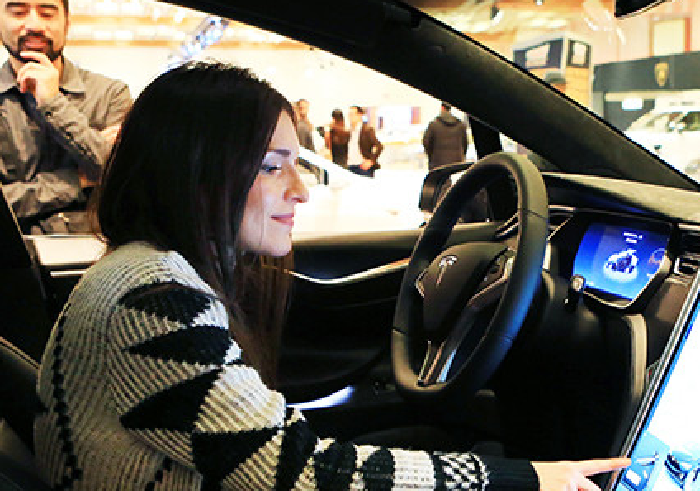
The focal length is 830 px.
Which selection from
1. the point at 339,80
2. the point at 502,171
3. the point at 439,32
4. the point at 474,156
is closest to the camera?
the point at 502,171

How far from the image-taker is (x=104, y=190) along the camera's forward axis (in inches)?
45.3

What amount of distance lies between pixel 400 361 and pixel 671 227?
0.54 meters

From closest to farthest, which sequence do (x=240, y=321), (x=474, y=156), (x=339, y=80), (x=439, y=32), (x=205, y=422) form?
(x=205, y=422) → (x=240, y=321) → (x=439, y=32) → (x=474, y=156) → (x=339, y=80)

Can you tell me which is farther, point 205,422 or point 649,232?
point 649,232

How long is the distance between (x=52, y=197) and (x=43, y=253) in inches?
7.2

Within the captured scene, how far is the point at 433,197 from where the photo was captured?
2535 mm

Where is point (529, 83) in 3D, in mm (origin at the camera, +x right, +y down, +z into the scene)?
(378, -341, 1754)

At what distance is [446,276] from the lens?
1.56 metres

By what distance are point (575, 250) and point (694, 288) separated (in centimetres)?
46

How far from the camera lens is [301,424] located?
1.01 meters

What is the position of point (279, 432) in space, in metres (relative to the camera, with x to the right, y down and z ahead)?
(-0.08, 0.22, 0.97)

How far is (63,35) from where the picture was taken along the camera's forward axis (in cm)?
239

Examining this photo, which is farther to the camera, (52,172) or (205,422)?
(52,172)

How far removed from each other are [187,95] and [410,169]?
5.65 metres

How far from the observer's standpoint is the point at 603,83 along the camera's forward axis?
15.0ft

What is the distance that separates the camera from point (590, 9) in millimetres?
2126

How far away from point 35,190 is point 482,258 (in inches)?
57.1

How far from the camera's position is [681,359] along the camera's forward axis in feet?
4.06

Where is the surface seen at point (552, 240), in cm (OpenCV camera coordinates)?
(43, -1, 173)

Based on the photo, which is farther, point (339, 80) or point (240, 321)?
point (339, 80)

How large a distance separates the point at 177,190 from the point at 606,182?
2.93 ft

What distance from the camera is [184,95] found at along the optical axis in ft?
3.68
